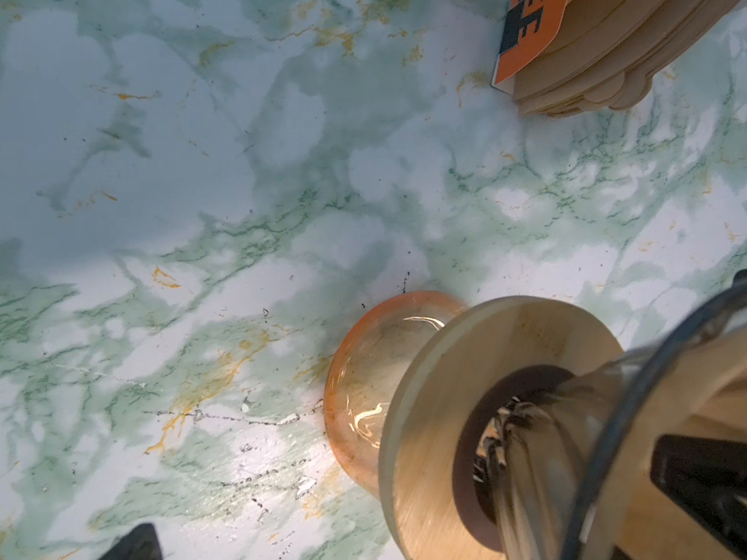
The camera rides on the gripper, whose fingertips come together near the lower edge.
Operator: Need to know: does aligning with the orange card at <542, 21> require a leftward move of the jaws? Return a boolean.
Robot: false
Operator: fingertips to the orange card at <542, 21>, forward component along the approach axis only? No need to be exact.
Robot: 17cm
